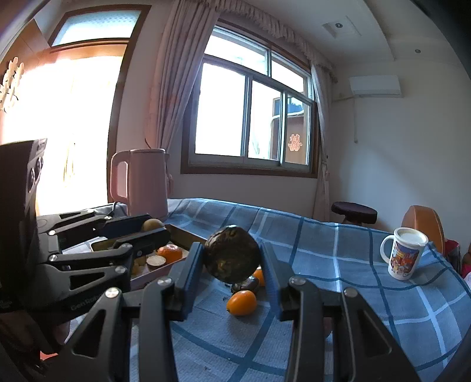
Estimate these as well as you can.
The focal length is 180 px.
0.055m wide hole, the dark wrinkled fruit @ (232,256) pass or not Yes
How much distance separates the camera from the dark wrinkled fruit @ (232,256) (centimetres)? Somewhere near 10.7cm.
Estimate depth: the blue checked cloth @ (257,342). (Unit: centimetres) Roughly 16.1cm from the viewpoint.
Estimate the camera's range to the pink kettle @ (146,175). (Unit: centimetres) Around 49.2cm.
